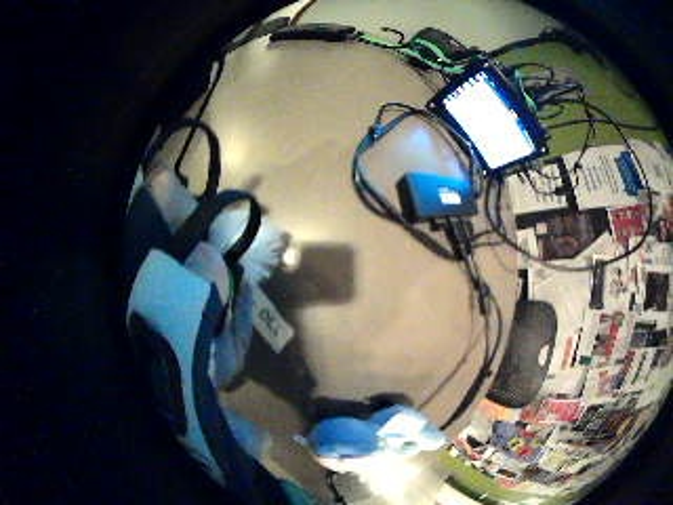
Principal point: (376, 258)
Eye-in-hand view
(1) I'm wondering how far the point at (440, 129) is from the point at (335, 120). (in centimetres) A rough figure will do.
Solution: 14
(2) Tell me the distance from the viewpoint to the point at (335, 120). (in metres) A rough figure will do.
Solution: 0.11
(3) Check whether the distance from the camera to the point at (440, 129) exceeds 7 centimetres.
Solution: Yes
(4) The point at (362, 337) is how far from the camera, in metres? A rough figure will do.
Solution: 0.10
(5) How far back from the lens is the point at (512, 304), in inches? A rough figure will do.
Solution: 8
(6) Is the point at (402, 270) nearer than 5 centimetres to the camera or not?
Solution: No
